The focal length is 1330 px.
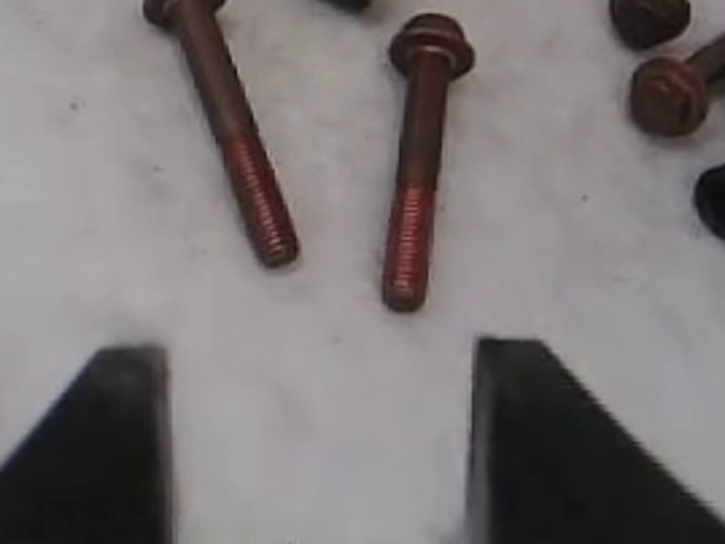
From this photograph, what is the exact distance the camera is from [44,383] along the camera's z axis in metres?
0.193

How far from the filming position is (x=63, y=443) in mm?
99

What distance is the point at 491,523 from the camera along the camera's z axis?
11.4 cm

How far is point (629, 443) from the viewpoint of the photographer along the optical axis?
0.329ft

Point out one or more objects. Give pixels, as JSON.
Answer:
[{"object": "bolts", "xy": [227, 114]}]
